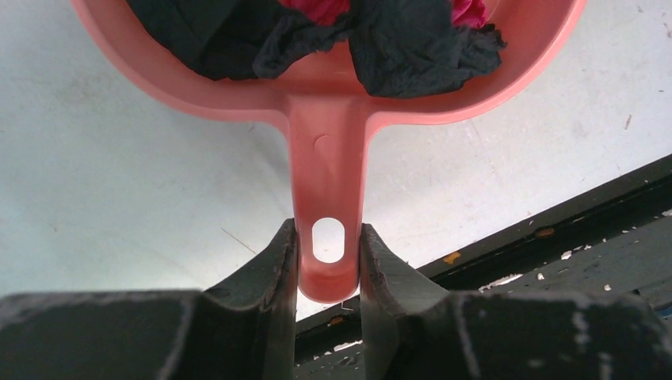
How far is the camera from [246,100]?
4.32 inches

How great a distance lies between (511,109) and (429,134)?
4.0cm

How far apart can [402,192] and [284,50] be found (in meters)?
0.098

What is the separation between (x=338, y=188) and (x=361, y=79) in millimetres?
38

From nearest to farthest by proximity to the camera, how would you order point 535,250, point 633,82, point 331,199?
point 331,199 < point 633,82 < point 535,250

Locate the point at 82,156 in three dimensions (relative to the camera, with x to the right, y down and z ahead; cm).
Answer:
(-13.2, -1.8, 17.5)

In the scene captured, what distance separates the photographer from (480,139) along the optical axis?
166 mm

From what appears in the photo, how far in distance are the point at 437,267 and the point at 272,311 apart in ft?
0.488

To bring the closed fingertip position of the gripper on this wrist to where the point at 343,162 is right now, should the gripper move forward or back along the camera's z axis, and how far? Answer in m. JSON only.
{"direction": "back", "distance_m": 0.032}

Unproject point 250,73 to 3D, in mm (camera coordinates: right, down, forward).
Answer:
(-30, -40, 115)

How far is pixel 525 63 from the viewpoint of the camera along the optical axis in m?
0.100

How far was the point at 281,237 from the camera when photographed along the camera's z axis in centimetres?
12.2

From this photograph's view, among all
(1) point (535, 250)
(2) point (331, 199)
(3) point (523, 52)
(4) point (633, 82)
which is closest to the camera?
(3) point (523, 52)

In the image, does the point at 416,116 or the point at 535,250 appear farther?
the point at 535,250

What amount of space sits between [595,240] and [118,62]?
0.742 feet

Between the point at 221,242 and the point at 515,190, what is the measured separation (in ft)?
0.523

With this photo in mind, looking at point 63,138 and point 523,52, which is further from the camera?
point 63,138

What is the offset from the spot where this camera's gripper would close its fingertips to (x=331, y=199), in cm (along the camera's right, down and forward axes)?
(-0.1, -1.5, -2.5)

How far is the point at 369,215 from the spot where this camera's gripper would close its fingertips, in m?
0.037

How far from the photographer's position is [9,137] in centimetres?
17.3

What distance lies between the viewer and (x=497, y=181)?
0.172 metres

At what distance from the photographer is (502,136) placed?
0.165 metres

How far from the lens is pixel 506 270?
19.0cm

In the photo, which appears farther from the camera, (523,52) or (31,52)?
(31,52)

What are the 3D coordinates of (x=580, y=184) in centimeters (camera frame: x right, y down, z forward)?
(12.3, -0.3, 17.1)

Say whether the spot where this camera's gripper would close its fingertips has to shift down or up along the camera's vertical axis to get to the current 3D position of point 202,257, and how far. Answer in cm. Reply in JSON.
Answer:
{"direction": "down", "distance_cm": 2.0}

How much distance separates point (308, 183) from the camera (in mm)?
120
